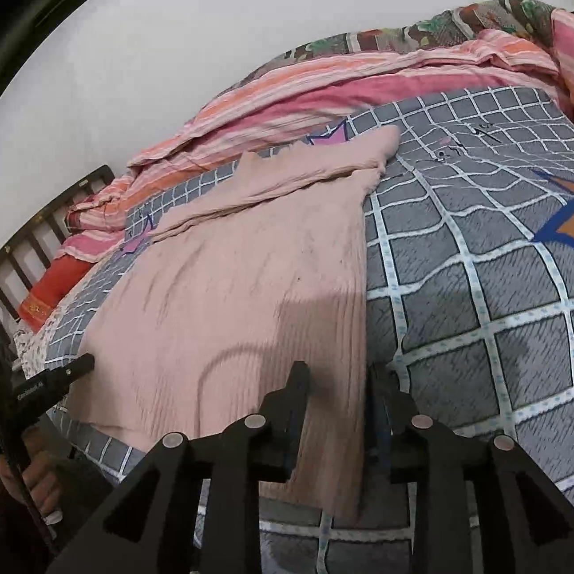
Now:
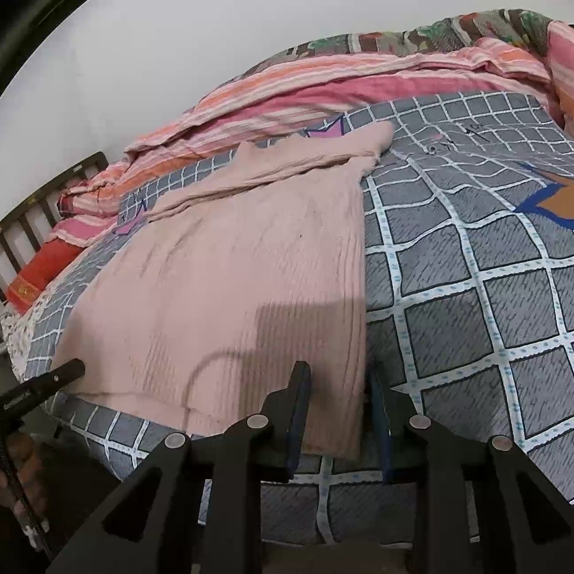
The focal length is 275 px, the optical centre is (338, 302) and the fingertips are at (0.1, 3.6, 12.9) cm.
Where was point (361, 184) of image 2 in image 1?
[364, 206]
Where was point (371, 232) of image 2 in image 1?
[374, 269]
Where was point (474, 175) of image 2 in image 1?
[487, 189]
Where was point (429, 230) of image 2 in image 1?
[435, 269]
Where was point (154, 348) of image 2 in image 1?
[160, 384]
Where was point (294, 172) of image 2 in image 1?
[296, 187]
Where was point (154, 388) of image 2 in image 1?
[163, 427]
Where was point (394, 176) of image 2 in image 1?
[400, 194]
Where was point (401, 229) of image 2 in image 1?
[407, 266]
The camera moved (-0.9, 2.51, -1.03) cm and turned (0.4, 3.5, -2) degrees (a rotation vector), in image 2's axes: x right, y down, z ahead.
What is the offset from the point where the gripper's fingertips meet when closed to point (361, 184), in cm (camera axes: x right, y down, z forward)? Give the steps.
Same point in image 1: (364, 206)
Lens distortion: too large to triangulate
Estimated depth ≈ 21.1 cm
Right of the camera ≈ 1.9 cm
Down from the camera ≈ -9.6 cm
Offset = (right, down, depth) - fingertips = (1.9, -9.6, 21.1) - (0.1, 3.6, 12.9) = (1.8, -13.2, 8.2) cm
Between the fingers? no
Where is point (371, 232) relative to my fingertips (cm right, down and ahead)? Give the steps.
Same point in image 1: (374, 269)
Lens distortion: small
Corrected for the turn = (374, 269) rotated by (-0.4, -3.5, 2) degrees = (358, 272)
Disparity in y = 272 - 232 = 40 px
Pixels from centre = 272 - 302 = -30 px
Depth = (focal length * move down - pixels from centre * move ahead) / disparity = (275 * 2.51 - (-30) * (-1.03)) / 40 = (690.25 - 30.9) / 40 = 659.35 / 40 = 16.5 cm
Right of the camera ≈ 2.1 cm
Down from the camera ≈ -4.3 cm
Offset = (right, down, depth) - fingertips = (2.1, -4.3, 16.5) - (0.1, 3.6, 12.9) = (2.0, -7.9, 3.6) cm
Between the fingers? no
